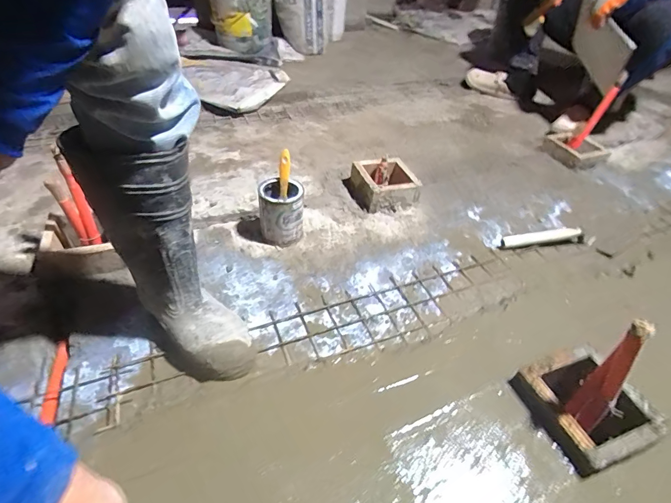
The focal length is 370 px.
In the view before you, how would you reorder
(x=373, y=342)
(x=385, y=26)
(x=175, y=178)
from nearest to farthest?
(x=175, y=178), (x=373, y=342), (x=385, y=26)

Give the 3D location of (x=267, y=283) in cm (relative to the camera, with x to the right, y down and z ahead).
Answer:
(-14.8, 6.9, 80.2)

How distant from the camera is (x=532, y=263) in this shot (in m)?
0.87

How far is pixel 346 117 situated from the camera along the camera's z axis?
1.44 m

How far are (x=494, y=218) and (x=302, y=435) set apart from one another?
767 millimetres

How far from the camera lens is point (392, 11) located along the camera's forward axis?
239.9 centimetres

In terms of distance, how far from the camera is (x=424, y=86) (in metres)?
1.72

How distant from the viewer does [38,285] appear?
30.90 inches

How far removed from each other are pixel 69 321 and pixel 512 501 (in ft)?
2.66

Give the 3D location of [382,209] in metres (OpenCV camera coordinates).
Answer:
(0.129, -0.118, 1.023)

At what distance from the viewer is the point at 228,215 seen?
3.256ft

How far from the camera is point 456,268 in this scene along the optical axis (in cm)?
85.9

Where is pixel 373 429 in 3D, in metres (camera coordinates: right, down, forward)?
(0.056, 0.265, 0.554)

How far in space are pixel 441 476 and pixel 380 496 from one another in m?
0.09

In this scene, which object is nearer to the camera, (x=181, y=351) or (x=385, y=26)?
(x=181, y=351)

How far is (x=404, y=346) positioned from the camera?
0.69 meters

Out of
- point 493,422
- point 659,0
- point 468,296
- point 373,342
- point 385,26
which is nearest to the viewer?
point 493,422

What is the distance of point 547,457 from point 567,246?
0.57 meters

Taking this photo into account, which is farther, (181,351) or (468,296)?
(468,296)

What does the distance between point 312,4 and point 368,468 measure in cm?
193.6

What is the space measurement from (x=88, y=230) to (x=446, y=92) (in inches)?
59.36

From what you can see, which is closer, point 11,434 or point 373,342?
point 11,434

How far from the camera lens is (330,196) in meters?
1.05
